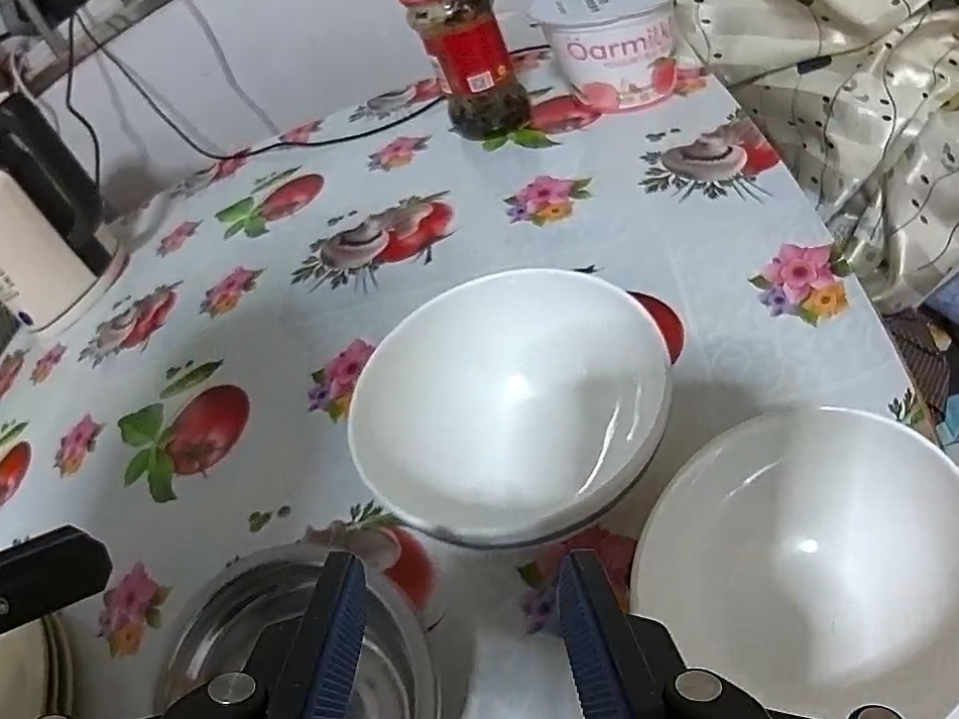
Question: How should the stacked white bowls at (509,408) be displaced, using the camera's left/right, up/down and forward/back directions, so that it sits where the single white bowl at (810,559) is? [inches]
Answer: 3.8 inches to the right; 2.0 inches down; 2.4 inches back

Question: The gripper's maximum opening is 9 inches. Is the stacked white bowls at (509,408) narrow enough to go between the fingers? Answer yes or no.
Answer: yes

